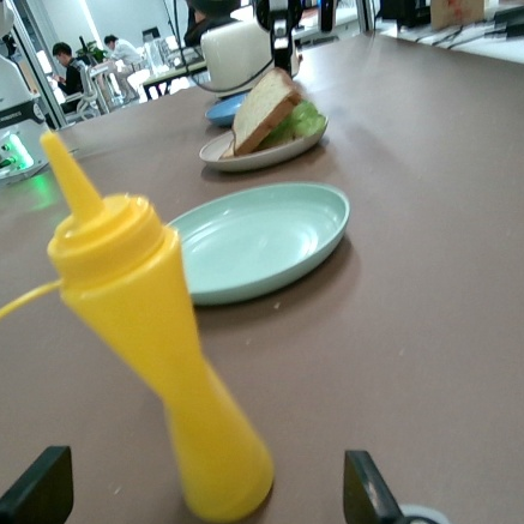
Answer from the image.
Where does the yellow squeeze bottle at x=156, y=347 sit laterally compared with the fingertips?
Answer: Left: 1.3 centimetres
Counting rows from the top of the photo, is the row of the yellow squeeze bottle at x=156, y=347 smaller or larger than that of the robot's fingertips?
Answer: Smaller
